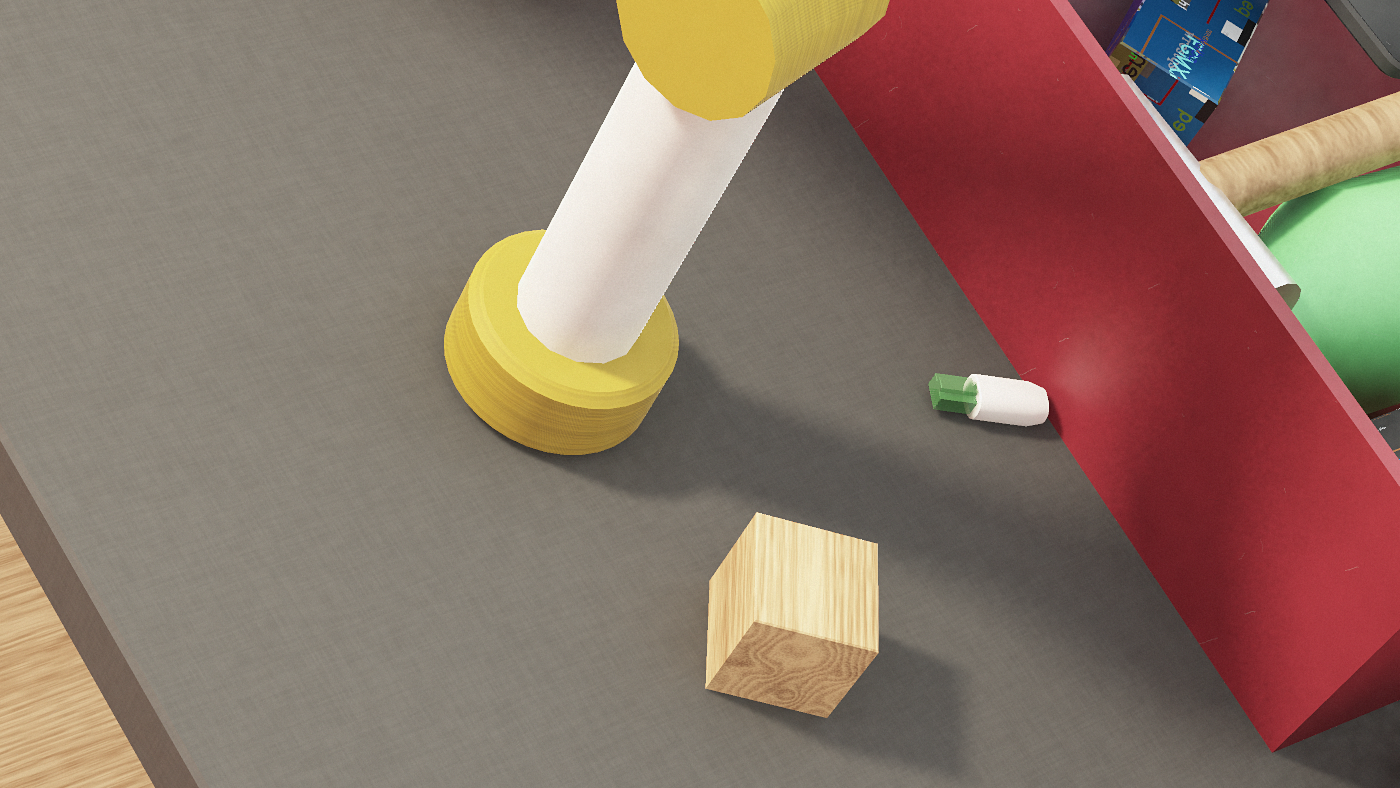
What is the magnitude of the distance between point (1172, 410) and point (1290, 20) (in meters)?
0.314

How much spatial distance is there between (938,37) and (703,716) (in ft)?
0.948

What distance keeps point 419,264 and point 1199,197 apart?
0.884 feet

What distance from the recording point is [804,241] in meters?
1.109

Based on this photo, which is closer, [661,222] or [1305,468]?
[661,222]

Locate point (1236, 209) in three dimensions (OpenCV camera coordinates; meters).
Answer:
(0.195, -0.067, 1.080)

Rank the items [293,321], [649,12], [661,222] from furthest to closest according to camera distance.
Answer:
[293,321] > [661,222] > [649,12]

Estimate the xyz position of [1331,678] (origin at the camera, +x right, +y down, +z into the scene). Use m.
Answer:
(0.215, 0.097, 1.014)

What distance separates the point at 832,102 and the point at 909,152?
45 millimetres

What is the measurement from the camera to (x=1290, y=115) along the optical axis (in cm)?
125.7

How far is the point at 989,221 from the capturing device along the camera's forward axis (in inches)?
43.47

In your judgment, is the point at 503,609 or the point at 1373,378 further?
the point at 1373,378

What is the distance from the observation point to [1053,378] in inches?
43.10

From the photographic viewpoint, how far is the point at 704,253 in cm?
108.6

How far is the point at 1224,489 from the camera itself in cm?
103.6

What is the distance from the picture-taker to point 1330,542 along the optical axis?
1001 mm

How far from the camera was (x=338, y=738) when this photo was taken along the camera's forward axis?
90.8 centimetres
